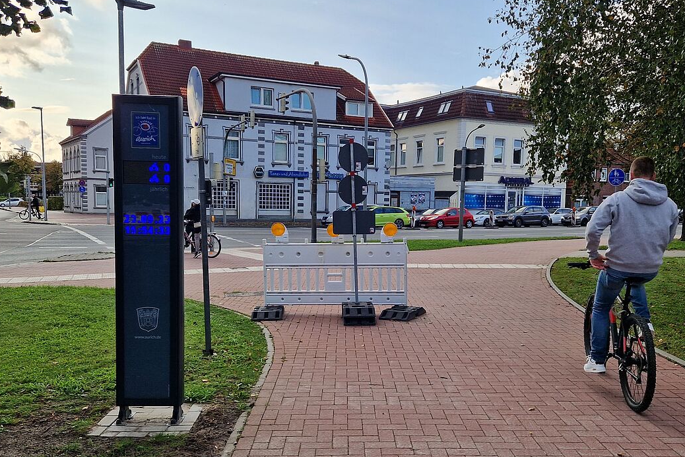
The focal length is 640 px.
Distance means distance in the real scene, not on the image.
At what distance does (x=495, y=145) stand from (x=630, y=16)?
162ft

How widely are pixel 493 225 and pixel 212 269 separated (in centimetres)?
3597

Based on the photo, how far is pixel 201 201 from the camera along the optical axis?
6645mm

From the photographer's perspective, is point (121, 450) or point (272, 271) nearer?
point (121, 450)

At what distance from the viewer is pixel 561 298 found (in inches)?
441

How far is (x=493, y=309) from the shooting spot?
32.5 feet

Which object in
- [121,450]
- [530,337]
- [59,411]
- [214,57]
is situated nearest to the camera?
[121,450]

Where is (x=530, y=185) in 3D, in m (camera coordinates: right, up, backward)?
(17.57, 3.95, -59.58)

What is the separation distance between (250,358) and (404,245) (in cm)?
352

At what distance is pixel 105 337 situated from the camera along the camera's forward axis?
758 cm

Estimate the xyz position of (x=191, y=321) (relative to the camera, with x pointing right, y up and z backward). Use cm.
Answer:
(-205, -126, -870)

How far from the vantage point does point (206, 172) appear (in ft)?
146

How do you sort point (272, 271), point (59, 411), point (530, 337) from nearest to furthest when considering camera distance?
point (59, 411), point (530, 337), point (272, 271)

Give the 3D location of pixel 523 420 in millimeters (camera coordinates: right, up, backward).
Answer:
(1384, -1465, -4808)

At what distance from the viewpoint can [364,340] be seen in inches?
301

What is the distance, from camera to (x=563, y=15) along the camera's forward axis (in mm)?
10185

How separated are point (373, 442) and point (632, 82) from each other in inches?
322

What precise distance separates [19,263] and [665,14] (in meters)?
15.6

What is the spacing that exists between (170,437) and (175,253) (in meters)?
1.29

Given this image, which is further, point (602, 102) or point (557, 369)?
point (602, 102)

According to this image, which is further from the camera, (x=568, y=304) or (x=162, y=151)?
(x=568, y=304)

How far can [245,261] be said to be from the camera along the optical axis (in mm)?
17953

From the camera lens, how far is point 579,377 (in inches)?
238
